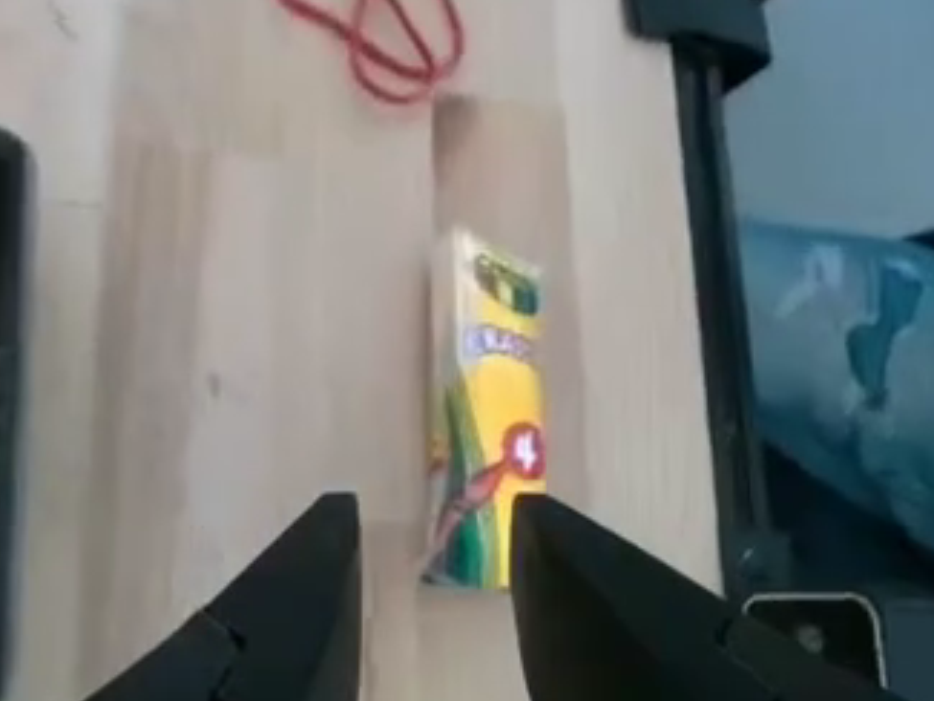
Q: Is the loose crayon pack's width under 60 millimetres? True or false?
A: True
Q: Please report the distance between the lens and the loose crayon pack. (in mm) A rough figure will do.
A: 232 millimetres
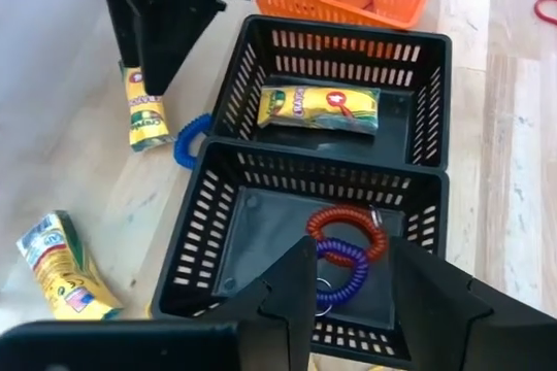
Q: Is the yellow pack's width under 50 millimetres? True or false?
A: True
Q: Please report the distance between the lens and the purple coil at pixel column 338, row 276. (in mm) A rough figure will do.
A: 232 millimetres
